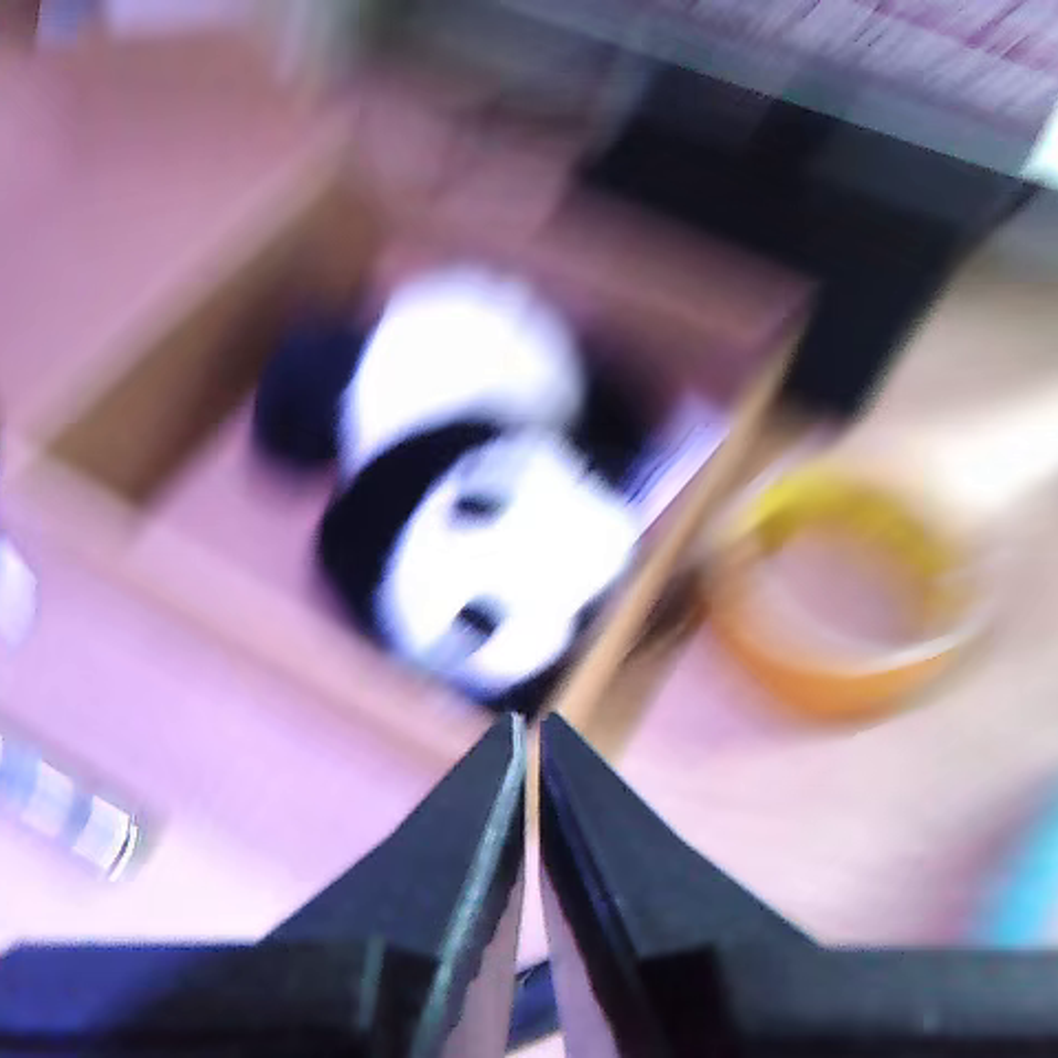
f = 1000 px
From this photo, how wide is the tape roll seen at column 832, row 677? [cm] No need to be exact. 9 cm
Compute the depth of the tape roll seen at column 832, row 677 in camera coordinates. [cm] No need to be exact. 33 cm
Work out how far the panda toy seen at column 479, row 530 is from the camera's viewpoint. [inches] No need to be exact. 12 in
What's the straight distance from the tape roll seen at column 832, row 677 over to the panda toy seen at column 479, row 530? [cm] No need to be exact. 13 cm
